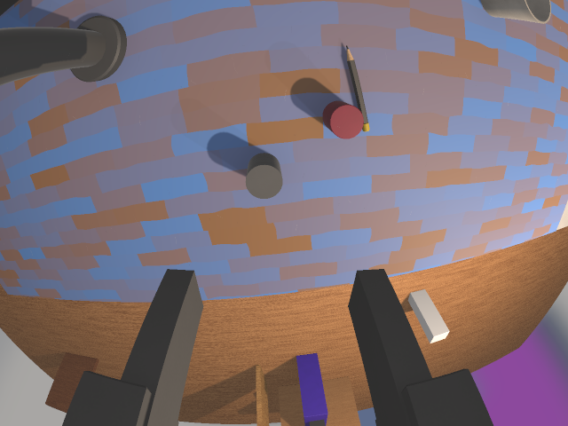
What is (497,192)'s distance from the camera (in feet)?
1.31

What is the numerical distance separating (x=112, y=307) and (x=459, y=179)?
89.79 inches

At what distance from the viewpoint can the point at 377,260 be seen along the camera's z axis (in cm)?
45.0

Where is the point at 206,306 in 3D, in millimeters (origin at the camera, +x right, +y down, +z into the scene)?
(-545, 657, 1722)

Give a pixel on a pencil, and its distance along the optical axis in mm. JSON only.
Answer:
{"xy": [357, 89], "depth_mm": 295}

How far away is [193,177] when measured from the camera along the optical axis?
347mm

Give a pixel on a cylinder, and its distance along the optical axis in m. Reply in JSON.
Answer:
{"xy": [343, 119], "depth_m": 0.283}

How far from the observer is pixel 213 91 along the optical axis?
0.29 metres

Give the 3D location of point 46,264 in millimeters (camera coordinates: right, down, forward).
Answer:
(-520, 112, 407)

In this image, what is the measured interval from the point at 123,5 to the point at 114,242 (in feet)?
1.21

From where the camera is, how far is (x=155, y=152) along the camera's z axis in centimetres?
32.4

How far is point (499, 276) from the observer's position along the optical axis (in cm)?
192.4

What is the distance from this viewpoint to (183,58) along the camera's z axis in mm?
268

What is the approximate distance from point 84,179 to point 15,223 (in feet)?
0.87

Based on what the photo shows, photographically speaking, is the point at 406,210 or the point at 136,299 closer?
the point at 406,210

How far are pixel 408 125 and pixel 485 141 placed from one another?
165 millimetres

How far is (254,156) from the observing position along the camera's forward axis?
1.106 ft

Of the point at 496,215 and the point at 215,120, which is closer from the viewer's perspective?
the point at 215,120
